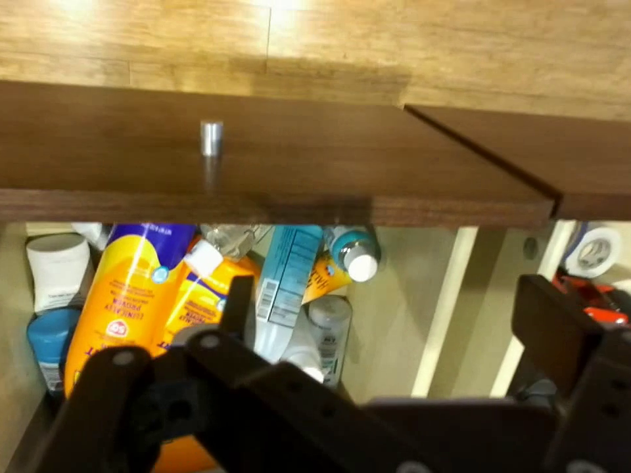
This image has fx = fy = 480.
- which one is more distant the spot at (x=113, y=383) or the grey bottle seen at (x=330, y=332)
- The grey bottle seen at (x=330, y=332)
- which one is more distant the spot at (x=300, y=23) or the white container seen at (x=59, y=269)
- The spot at (x=300, y=23)
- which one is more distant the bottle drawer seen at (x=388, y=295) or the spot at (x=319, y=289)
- The spot at (x=319, y=289)
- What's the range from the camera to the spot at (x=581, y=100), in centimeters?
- Roughly 134.4 cm
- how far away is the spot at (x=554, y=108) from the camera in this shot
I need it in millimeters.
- Roughly 1337 mm
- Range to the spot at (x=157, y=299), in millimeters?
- Roughly 356 mm
